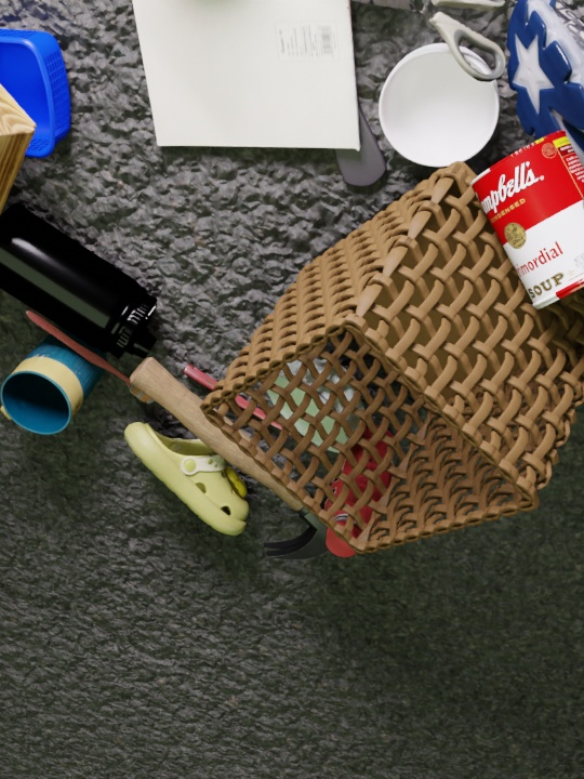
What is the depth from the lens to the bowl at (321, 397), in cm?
106.9
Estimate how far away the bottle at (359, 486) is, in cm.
106.7
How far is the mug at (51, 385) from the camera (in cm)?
112.8
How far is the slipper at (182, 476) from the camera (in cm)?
117.5
